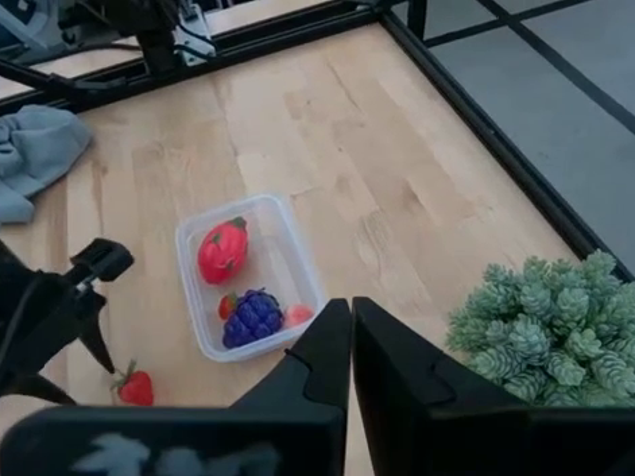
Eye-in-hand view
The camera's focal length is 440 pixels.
Q: What is the distance between the camera and the red fruit located at (221,250)? In millimetres, please.
A: 451mm
Q: What's the distance from my viewpoint to the point at (410,96)? In millimetres, please.
A: 625mm
Q: is the point at (506,393) further away than 100mm from cam
True or false?
A: false
